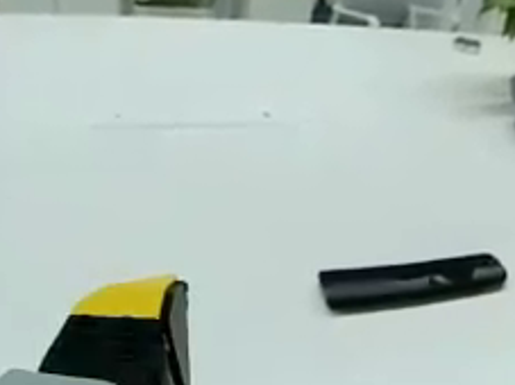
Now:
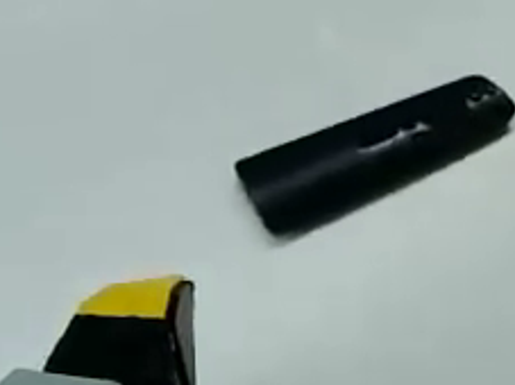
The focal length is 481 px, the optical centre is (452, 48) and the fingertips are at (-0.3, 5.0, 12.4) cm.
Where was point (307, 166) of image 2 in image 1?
[363, 283]
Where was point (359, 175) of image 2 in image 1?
[392, 294]
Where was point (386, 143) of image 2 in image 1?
[416, 281]
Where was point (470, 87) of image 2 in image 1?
[481, 260]
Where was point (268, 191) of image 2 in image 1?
[336, 291]
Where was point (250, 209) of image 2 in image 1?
[322, 301]
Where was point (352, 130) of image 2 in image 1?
[398, 270]
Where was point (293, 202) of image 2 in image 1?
[348, 300]
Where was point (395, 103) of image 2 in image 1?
[431, 260]
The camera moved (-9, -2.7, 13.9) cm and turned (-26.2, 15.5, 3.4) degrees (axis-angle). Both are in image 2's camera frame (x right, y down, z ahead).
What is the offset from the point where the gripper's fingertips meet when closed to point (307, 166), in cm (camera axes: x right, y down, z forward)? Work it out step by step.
In image 1: (363, 283)
Lens distortion: too large to triangulate
Estimated depth ≈ 20.9 cm
Right of the camera ≈ -6.7 cm
Down from the camera ≈ 5.4 cm
From the fingertips = (right, down, depth) − fingertips = (-6.7, 5.4, 20.9) − (-0.3, 5.0, 12.4) = (-6.4, 0.4, 8.5) cm
Between the fingers? no
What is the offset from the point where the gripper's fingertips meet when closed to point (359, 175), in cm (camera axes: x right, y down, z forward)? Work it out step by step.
In image 1: (392, 294)
Lens distortion: too large to triangulate
Estimated depth ≈ 21.5 cm
Right of the camera ≈ -4.3 cm
Down from the camera ≈ 5.9 cm
From the fingertips = (right, down, depth) − fingertips = (-4.3, 5.9, 21.5) − (-0.3, 5.0, 12.4) = (-4.0, 0.9, 9.1) cm
Between the fingers? no
